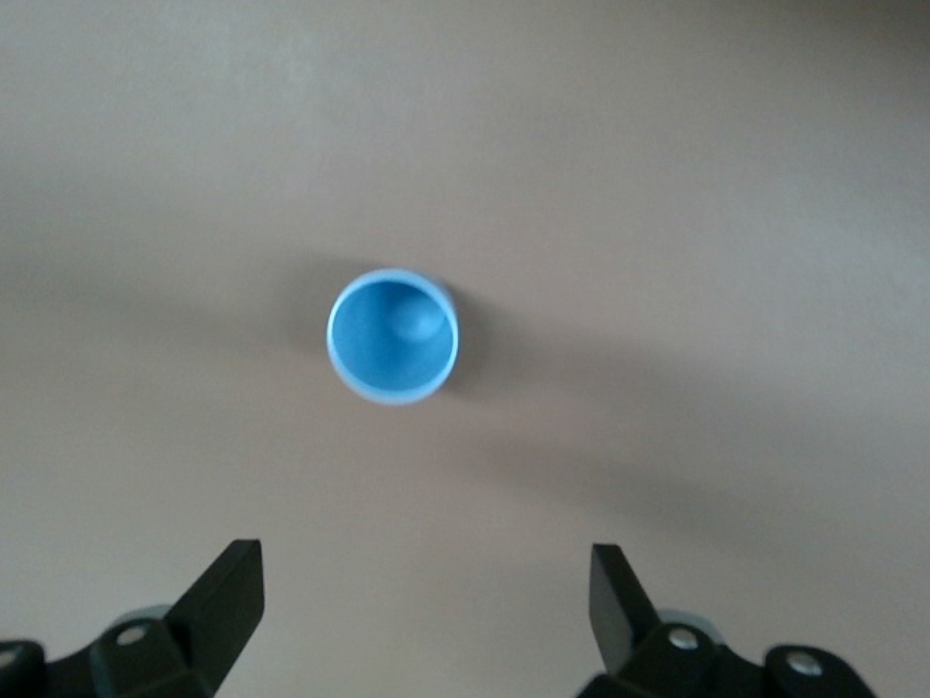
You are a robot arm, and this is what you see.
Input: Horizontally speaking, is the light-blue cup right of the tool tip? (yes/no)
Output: no
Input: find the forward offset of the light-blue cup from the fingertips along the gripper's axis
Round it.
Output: around 28 centimetres
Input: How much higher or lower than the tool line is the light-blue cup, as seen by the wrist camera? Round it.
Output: up by 4 centimetres
